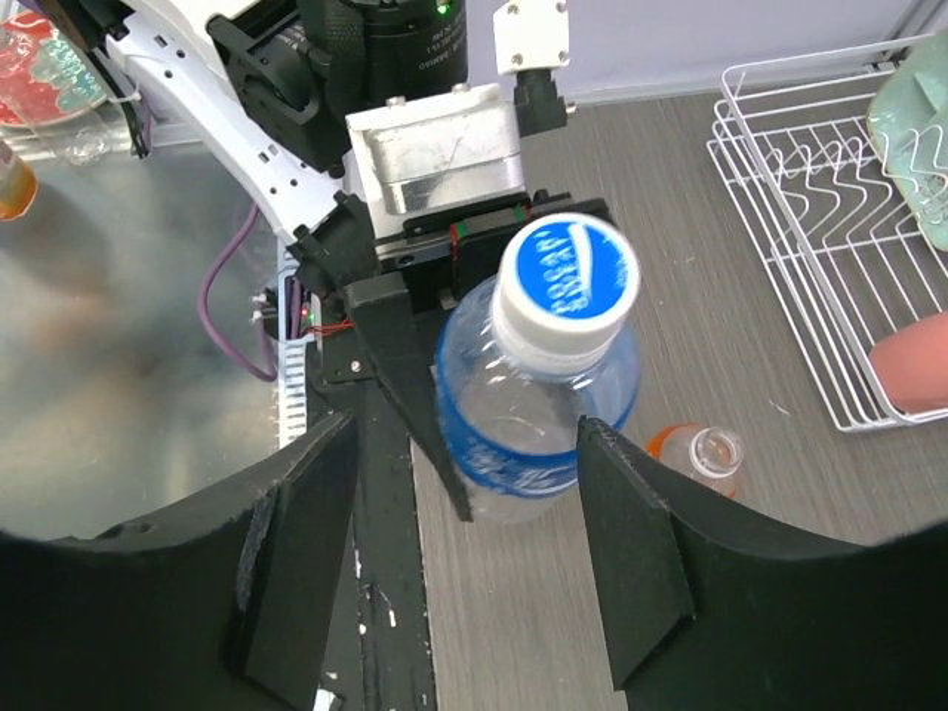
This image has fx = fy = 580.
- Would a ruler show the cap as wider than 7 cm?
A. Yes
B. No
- B.
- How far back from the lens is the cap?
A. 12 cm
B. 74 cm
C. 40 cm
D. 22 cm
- A.
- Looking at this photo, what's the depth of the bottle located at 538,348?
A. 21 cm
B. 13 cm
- B.
